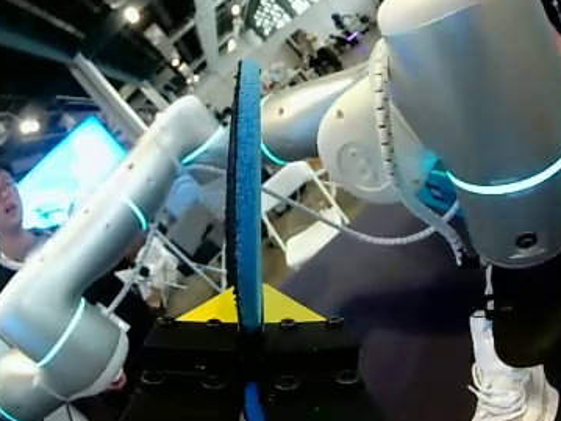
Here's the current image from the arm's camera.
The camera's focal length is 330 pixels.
between the point at (17, 146) and the point at (78, 0) which is further from camera
the point at (17, 146)
how far away is the point at (32, 129) from the point at (78, 0)
A rough figure will do.
3.0 m
So how far away from us is the point at (357, 2) in this picture? A rough figure will do.
6.5 m
